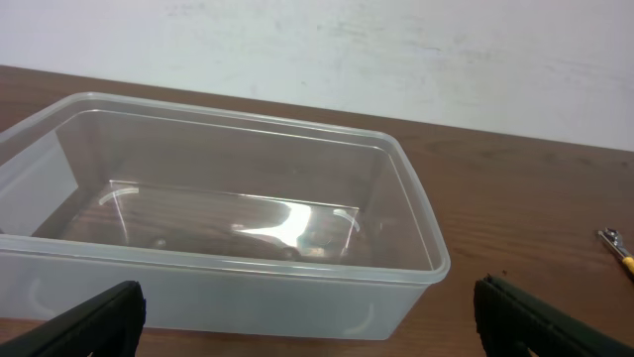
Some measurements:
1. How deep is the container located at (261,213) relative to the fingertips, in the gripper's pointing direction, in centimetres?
Approximately 23.4 centimetres
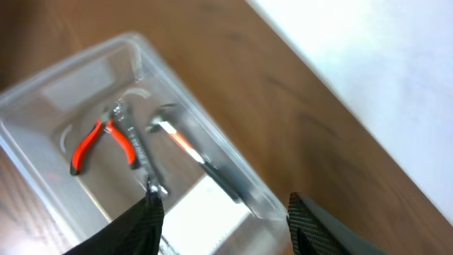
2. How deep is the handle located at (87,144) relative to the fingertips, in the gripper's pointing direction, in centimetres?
Approximately 22.4 centimetres
